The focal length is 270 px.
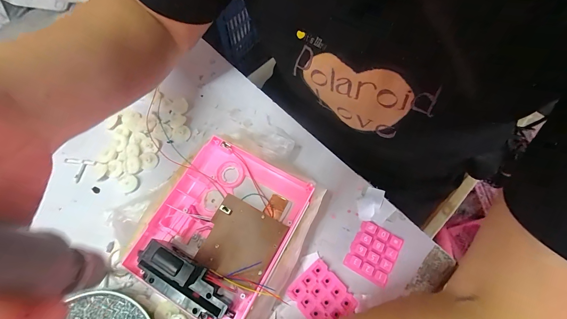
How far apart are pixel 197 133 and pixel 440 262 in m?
0.335

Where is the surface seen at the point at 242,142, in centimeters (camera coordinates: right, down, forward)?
(-4.9, -2.0, 33.0)

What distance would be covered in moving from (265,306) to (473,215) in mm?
619

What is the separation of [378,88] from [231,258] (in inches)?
8.28

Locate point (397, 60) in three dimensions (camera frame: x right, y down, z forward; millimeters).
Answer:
(163, -141, 391)

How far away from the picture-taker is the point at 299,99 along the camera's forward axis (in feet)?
1.480

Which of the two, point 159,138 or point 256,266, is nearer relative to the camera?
point 256,266

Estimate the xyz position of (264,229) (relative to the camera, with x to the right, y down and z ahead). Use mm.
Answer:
(-19, 72, 282)

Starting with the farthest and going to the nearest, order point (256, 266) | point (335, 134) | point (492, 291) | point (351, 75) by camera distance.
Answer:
point (335, 134), point (256, 266), point (351, 75), point (492, 291)

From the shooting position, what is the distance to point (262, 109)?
390 millimetres

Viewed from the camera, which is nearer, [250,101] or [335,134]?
[250,101]

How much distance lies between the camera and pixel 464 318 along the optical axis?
0.520ft

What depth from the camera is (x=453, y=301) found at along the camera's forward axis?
0.174 meters

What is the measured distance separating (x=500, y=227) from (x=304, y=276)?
18.8 cm

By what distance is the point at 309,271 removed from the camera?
298 mm

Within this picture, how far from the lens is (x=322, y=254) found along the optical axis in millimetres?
310

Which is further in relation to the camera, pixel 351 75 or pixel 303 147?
pixel 303 147

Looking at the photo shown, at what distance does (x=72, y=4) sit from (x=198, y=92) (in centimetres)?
27.7

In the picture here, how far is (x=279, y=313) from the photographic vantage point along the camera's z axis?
28.1 cm

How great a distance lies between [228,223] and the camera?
0.284m

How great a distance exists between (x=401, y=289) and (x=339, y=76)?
235 millimetres

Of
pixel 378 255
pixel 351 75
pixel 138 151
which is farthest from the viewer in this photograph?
pixel 138 151

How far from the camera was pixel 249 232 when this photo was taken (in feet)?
0.924
